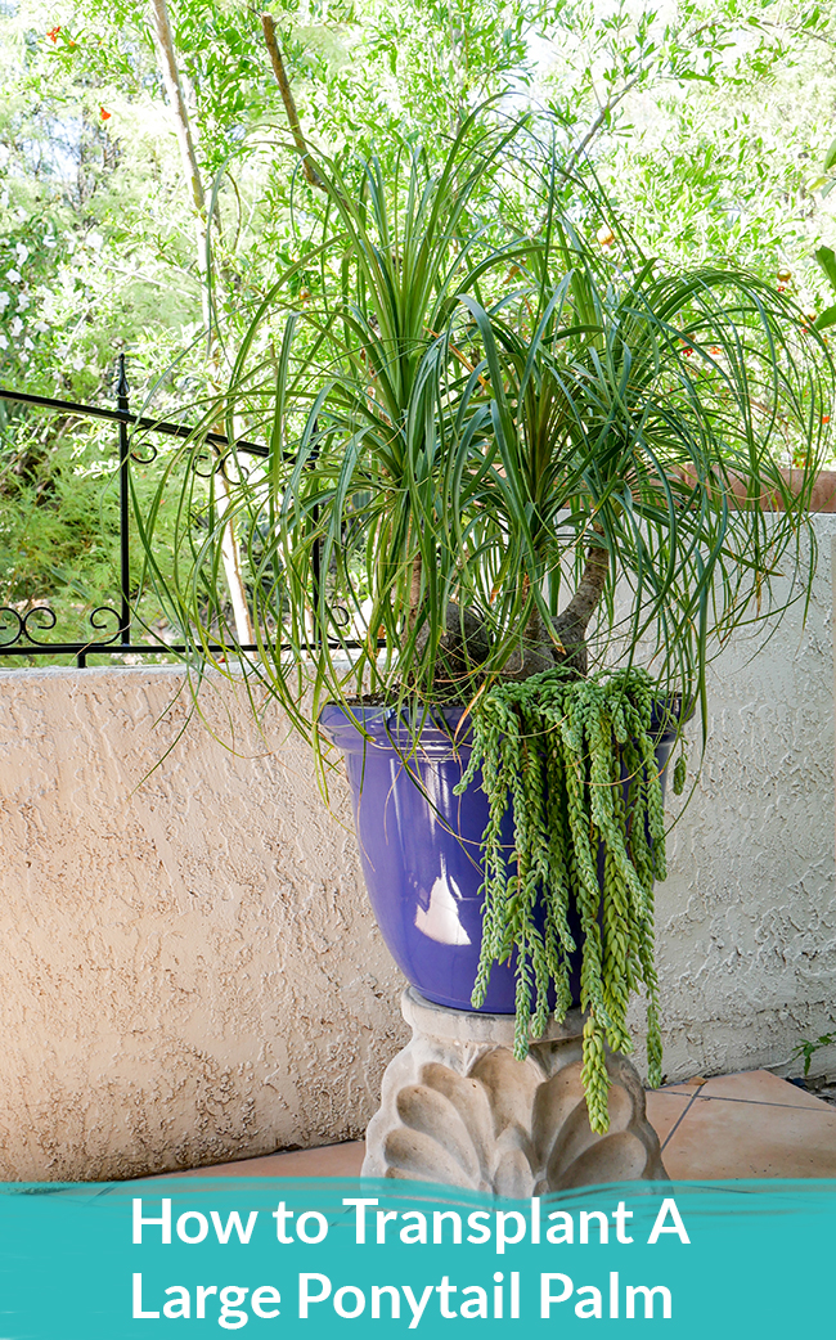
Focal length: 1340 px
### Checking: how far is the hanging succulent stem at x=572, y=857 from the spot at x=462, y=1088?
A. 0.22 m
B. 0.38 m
B. 0.38 m

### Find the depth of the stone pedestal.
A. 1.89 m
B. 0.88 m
A. 1.89 m

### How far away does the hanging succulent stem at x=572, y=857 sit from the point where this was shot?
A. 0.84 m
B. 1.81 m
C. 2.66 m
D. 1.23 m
B. 1.81 m

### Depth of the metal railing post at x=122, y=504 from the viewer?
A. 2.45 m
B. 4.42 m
A. 2.45 m

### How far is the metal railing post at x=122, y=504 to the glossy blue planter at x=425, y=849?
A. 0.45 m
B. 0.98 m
B. 0.98 m

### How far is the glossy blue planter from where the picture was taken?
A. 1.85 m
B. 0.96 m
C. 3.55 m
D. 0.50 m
A. 1.85 m

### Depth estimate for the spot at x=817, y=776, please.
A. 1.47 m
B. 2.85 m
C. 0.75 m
B. 2.85 m

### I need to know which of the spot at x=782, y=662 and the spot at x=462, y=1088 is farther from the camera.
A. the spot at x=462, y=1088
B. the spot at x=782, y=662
B. the spot at x=782, y=662

